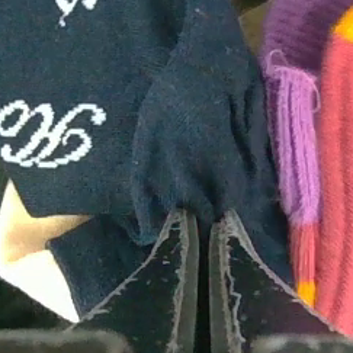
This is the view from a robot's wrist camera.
**Distance of the navy sock at 96,61 from the lens?**
approximately 167 mm

**Give me the depth of the point at 111,256.**
approximately 159 mm

**distance camera the point at 277,58**
approximately 183 mm

**What depth does the camera see the point at 286,170 at?**
approximately 161 mm

